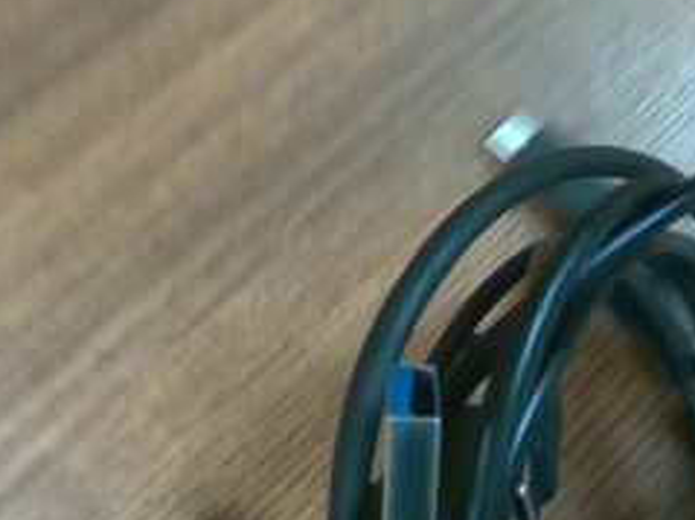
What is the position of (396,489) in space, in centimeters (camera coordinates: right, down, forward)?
(0.5, 2.2, 8.9)

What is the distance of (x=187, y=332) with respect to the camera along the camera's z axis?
0.579 feet

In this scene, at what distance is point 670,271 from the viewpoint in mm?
164

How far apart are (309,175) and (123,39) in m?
0.045

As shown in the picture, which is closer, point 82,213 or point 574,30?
point 82,213

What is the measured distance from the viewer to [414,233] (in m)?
0.187

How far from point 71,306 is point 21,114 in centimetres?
3.8

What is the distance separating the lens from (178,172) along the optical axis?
0.183m

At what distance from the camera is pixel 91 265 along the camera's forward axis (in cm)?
17.7

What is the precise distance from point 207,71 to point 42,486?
84 millimetres

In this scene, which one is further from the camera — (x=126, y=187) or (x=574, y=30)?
(x=574, y=30)

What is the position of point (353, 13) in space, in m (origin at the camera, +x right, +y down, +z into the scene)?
(0.002, -0.051, 0.196)

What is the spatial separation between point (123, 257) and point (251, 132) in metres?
0.035

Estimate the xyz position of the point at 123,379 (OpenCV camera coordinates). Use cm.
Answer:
(-4.0, 2.2, 17.3)

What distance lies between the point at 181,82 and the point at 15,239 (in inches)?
1.71

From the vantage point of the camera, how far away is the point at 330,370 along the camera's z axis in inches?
7.03

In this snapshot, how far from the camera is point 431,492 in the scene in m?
0.089

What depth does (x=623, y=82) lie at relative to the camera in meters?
0.203

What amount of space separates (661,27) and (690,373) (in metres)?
0.080

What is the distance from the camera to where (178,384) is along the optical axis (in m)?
0.174
